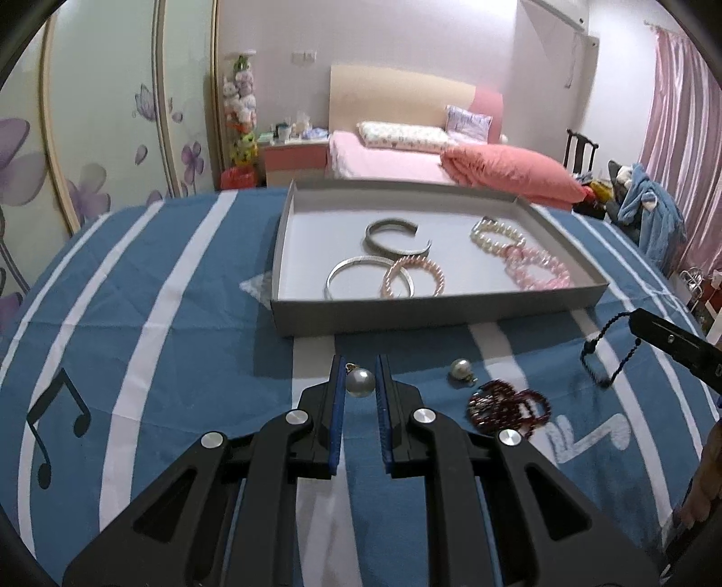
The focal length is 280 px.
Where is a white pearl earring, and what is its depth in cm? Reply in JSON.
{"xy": [359, 383], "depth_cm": 11.5}
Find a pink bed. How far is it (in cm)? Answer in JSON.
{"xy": [384, 158], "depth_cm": 144.9}
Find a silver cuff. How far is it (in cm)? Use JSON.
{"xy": [392, 235], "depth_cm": 28.0}
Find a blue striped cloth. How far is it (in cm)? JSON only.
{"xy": [180, 316], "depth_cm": 18.3}
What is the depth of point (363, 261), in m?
0.243
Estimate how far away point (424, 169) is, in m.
1.376
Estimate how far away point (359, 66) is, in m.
1.523
